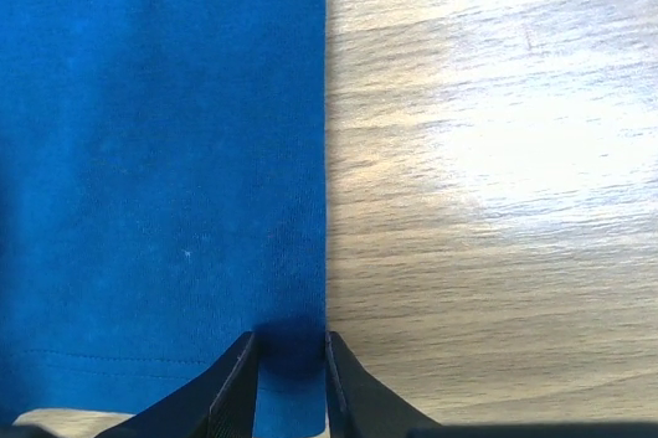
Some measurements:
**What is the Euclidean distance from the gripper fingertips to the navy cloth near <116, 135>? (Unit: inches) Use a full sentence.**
The distance separating the navy cloth near <116, 135> from the fingertips is 3.0 inches.

